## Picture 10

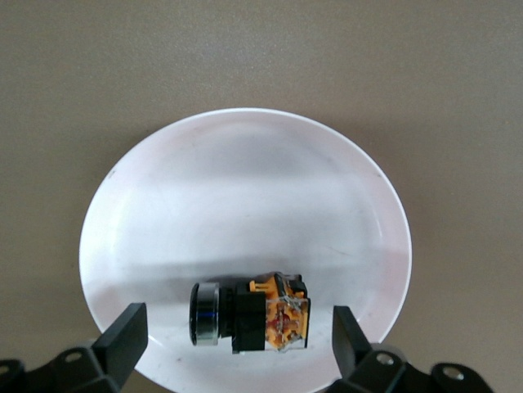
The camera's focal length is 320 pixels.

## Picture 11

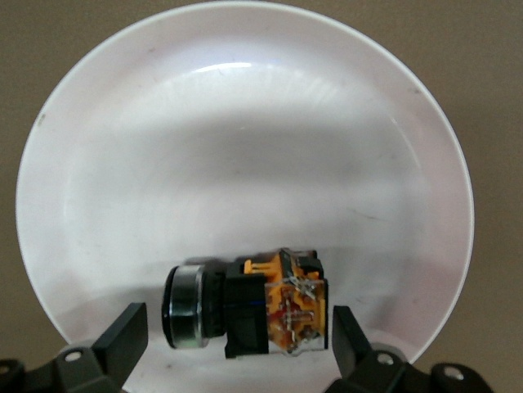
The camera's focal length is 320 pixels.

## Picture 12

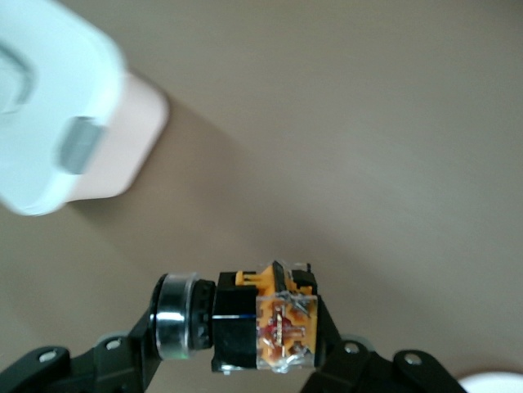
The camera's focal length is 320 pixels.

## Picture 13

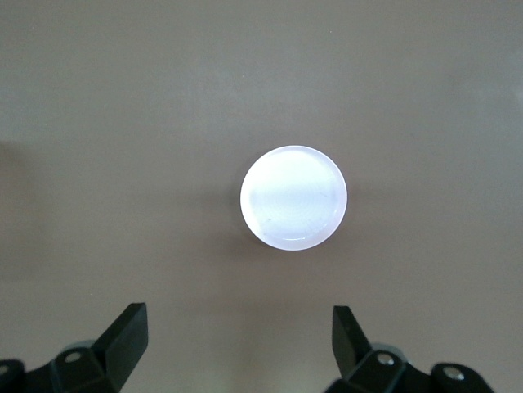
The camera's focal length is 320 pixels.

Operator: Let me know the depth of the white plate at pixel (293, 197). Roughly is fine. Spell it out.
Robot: fifty-six centimetres
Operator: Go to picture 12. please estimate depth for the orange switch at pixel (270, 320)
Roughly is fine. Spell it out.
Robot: twelve centimetres
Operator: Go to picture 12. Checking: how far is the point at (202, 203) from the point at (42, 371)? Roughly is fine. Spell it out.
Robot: thirty-nine centimetres
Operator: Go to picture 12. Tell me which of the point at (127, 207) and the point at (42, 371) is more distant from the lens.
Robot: the point at (127, 207)
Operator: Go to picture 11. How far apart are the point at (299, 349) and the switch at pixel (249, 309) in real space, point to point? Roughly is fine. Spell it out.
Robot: three centimetres
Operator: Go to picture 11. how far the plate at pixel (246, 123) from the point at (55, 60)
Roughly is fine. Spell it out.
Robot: eight centimetres
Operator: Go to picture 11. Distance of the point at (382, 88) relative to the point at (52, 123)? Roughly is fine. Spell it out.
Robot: twelve centimetres
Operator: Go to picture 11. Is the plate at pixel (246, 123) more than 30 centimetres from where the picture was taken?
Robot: nope
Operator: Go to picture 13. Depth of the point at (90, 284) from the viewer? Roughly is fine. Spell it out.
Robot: fifty-nine centimetres
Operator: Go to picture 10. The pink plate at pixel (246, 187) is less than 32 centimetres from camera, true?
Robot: yep
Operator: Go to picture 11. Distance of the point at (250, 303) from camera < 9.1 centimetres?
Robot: nope
